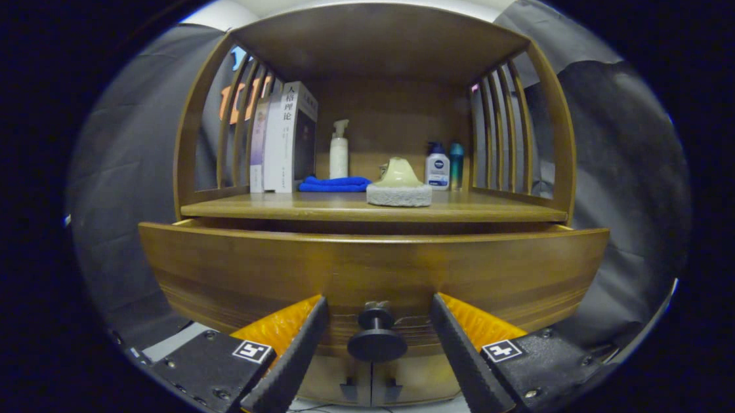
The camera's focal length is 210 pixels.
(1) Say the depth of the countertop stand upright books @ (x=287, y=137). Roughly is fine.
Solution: Looks like 14 inches.
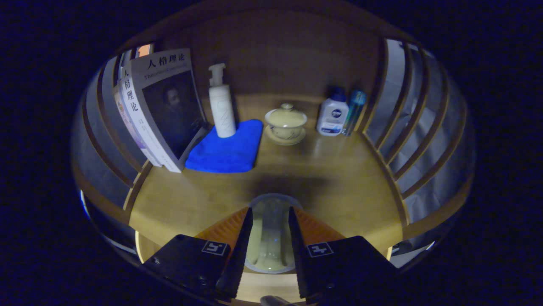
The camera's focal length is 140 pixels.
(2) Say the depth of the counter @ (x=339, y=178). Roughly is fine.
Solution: Looks like 9 inches.
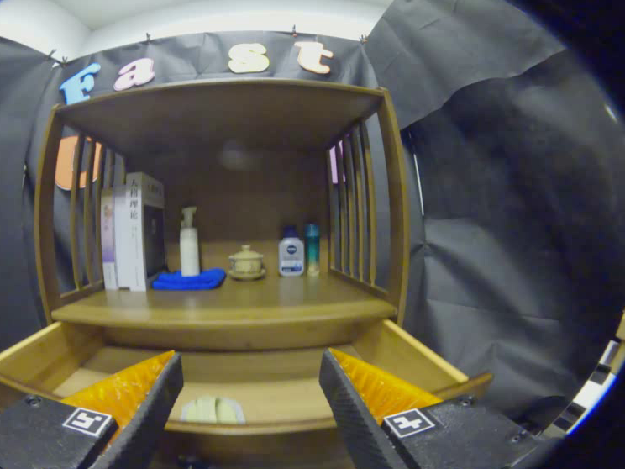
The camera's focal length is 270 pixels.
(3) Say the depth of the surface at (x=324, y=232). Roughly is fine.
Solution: Looks like 28 inches.
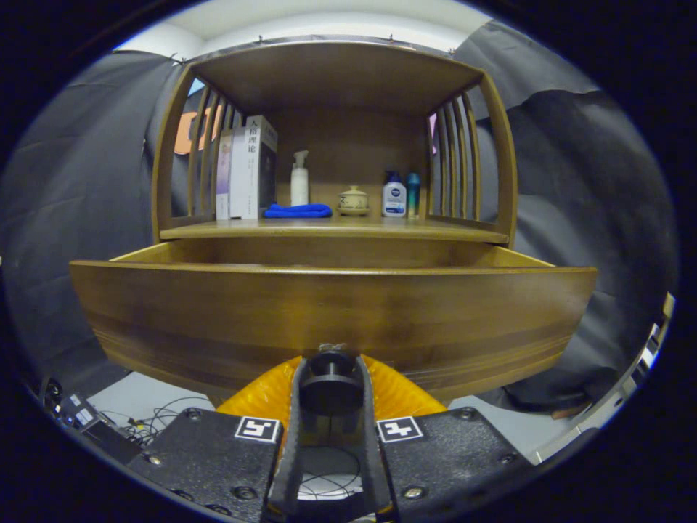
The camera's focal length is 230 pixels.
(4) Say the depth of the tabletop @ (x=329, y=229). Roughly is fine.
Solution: Looks like 11 inches.
